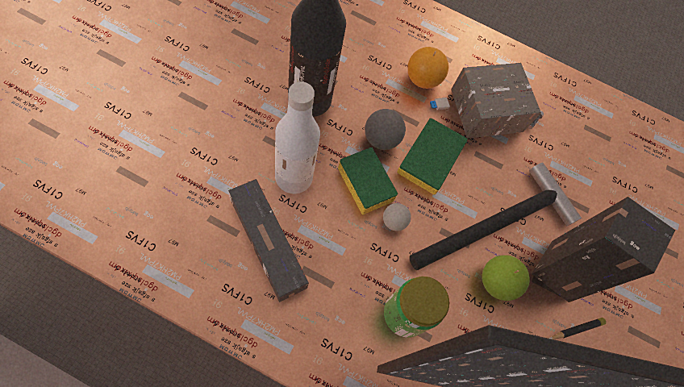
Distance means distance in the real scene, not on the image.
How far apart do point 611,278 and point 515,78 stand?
367mm

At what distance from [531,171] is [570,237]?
0.487 ft

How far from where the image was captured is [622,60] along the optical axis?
188.3 centimetres

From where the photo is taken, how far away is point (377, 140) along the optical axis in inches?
30.46

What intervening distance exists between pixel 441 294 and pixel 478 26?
585 mm

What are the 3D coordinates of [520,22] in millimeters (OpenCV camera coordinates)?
(695, -663, 1893)

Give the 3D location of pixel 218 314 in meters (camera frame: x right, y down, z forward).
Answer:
(-0.172, 0.169, 0.680)

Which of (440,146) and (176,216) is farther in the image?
(440,146)

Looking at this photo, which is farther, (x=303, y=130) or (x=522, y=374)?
(x=303, y=130)

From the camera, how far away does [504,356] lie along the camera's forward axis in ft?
1.040

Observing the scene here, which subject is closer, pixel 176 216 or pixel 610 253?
pixel 610 253

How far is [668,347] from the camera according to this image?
74.5 centimetres

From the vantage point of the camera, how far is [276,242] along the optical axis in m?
0.692

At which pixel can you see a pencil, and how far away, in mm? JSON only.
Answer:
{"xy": [579, 328], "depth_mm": 728}

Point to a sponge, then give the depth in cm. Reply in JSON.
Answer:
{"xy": [367, 181], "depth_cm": 75.6}

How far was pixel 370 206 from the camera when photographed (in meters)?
0.744

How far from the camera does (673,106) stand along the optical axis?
1.825 meters

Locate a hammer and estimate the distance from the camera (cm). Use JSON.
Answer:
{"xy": [502, 219], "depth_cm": 76.7}

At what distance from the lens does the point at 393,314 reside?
65.3 cm

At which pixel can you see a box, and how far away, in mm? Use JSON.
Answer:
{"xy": [494, 100], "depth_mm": 808}

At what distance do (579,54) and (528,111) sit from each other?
1.282 m
